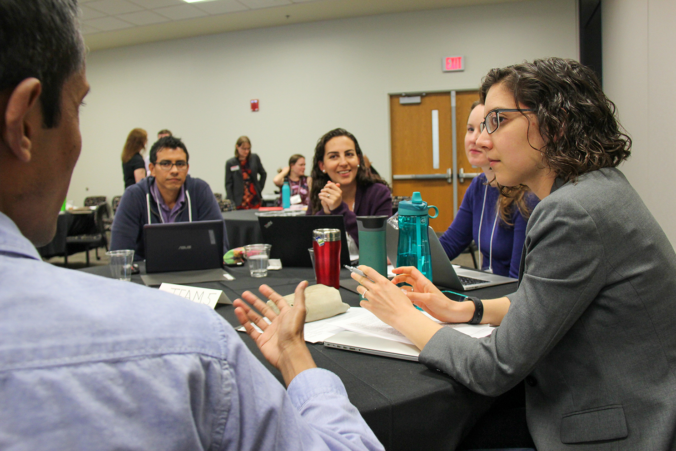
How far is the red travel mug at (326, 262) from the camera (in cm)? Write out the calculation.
Opposite edges: (326, 228), (326, 285)
Actual size ≈ 19.2 cm
Size in the image = 285 − 228 = 57 px
Focal length ≈ 450 px
Distance from the camera = focal length × actual size / size in the image = 450 × 19.2 / 57 = 151.6 cm
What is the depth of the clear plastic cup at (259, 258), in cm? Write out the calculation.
Opposite edges: (257, 243), (257, 277)
Actual size ≈ 13.5 cm
Size in the image = 277 − 243 = 34 px
Distance from the camera = focal length × actual size / size in the image = 450 × 13.5 / 34 = 178.7 cm
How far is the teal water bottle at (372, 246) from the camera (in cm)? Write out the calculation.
Opposite edges: (386, 215), (386, 277)
Actual size ≈ 20.2 cm
Size in the image = 277 − 215 = 62 px
Distance from the camera = focal length × actual size / size in the image = 450 × 20.2 / 62 = 146.6 cm
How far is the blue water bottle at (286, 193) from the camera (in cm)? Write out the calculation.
Opposite edges: (286, 179), (286, 208)
Actual size ≈ 29.7 cm
Size in the image = 208 − 179 = 29 px
Distance from the camera = focal length × actual size / size in the image = 450 × 29.7 / 29 = 460.9 cm
